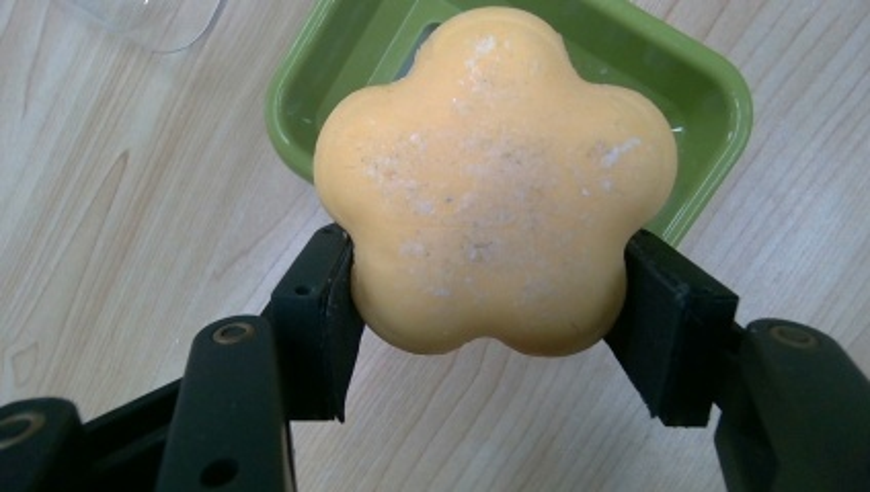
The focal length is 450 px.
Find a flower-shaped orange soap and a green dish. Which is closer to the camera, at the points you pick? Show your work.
Flower-shaped orange soap: at (497, 162), depth ≈ 6.3 cm
Green dish: at (358, 42), depth ≈ 14.8 cm
Comparison: 6.3 < 14.8
Closer to the camera: flower-shaped orange soap
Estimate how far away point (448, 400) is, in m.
0.172
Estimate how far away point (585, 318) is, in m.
0.070
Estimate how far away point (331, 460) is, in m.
0.178
